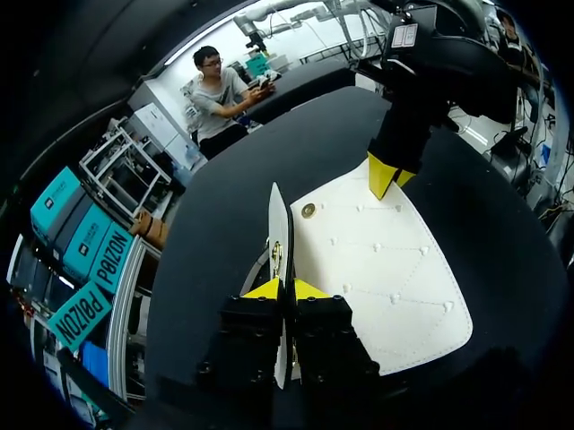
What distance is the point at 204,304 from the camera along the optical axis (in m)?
0.250

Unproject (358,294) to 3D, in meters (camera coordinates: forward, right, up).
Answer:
(0.127, 0.054, -0.061)

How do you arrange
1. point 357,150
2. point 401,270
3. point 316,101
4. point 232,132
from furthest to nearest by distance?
point 232,132 → point 316,101 → point 357,150 → point 401,270

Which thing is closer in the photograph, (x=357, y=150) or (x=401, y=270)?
(x=401, y=270)

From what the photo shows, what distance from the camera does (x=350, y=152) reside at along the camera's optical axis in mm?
300

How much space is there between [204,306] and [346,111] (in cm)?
50.5

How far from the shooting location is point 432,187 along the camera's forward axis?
18.3 centimetres

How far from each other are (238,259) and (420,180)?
280mm

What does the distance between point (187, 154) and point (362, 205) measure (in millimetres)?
4842

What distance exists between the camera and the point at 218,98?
120.8cm

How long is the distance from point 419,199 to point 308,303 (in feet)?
0.620

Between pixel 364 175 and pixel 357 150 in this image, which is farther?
pixel 357 150

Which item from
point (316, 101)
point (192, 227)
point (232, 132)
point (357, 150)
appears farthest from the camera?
point (232, 132)

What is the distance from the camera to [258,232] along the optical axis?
28.9cm

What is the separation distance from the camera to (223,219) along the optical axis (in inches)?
14.27

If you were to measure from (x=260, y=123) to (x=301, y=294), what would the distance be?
1031mm

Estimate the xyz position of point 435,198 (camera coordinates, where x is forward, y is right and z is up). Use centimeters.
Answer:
(17.4, 17.6, 1.8)

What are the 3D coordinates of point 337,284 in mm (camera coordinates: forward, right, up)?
(142, 41, -57)

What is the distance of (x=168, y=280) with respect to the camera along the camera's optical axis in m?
0.338

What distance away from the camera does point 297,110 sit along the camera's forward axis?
1.860 ft

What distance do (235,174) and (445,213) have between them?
451 mm

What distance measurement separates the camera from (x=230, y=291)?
0.242 m

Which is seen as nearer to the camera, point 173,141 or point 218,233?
point 218,233
